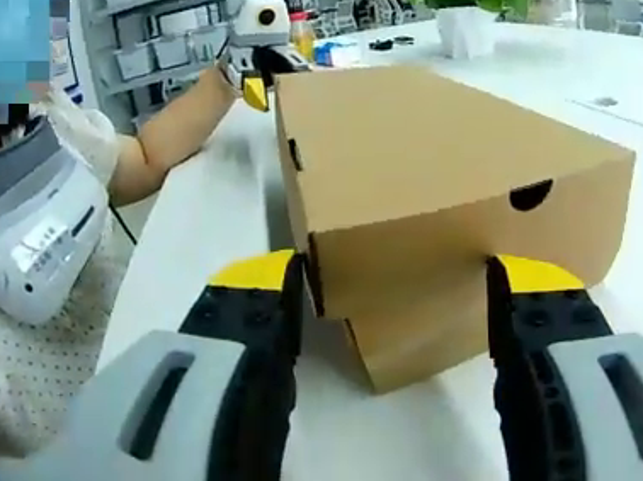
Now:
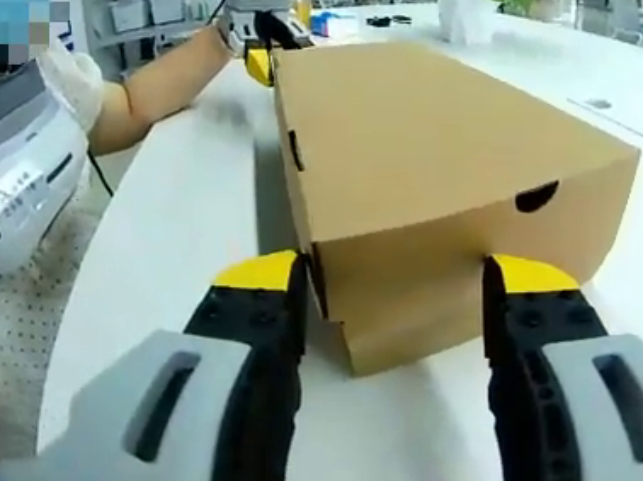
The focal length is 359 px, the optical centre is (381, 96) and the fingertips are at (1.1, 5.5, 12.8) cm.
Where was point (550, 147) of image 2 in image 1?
[541, 151]
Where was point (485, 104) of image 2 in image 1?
[483, 123]
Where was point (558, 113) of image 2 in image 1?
[548, 120]
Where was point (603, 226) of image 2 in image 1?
[607, 228]
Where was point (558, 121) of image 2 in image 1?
[548, 128]
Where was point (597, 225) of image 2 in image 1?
[601, 226]
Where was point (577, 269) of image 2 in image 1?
[584, 270]
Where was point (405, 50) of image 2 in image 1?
[406, 71]
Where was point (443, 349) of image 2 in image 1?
[456, 363]
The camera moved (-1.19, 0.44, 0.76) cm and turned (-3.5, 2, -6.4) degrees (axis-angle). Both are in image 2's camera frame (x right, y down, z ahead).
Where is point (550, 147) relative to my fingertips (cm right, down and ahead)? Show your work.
Match in image 1: (541, 151)
Lens distortion: too large to triangulate
Estimated depth ≈ 13.9 cm
Right of the camera ≈ 7.1 cm
Down from the camera ≈ 2.1 cm
From the fingertips = (right, down, depth) − fingertips = (7.1, 2.1, 13.9) − (1.1, 5.5, 12.8) = (6.0, -3.4, 1.1) cm
Is that point where the fingertips would close? no
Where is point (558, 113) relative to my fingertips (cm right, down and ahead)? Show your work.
Match in image 1: (548, 120)
Lens distortion: too large to triangulate
Estimated depth ≈ 17.5 cm
Right of the camera ≈ 9.5 cm
Down from the camera ≈ 0.9 cm
From the fingertips = (right, down, depth) − fingertips = (9.5, 0.9, 17.5) − (1.1, 5.5, 12.8) = (8.4, -4.6, 4.7) cm
Is that point where the fingertips would close? no
